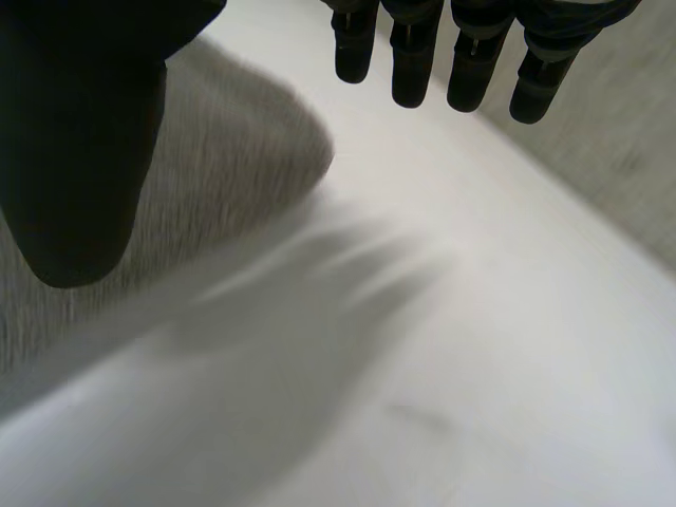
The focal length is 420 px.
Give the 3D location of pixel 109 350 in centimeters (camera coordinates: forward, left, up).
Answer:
(15.4, 8.4, -3.7)

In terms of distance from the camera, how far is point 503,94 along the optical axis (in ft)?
1.98

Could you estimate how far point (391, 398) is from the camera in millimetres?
190

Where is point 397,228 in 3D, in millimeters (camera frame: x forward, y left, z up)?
(292, -44, 15)

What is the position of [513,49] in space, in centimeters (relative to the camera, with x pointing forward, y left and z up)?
(57.9, -25.2, 28.2)

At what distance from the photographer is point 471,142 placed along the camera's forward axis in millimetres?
512

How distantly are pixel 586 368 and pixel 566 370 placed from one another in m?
0.02

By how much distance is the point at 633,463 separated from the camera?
23.4 centimetres

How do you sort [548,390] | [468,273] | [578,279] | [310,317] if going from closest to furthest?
[310,317] → [548,390] → [468,273] → [578,279]

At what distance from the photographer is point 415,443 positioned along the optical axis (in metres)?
0.18

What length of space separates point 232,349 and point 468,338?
0.461ft

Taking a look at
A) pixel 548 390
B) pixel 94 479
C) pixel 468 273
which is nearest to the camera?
pixel 94 479

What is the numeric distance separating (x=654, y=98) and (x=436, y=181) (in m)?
0.34

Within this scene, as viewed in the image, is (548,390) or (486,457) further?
(548,390)

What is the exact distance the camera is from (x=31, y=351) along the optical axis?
14.4cm

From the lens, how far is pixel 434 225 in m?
0.32

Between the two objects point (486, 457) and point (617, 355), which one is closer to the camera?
point (486, 457)

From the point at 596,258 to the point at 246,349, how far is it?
0.41 meters

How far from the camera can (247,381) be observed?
0.544 ft

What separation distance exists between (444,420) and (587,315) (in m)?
0.21

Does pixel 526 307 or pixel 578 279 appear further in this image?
pixel 578 279

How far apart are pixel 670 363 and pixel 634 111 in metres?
0.33

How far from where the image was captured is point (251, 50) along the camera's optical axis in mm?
398
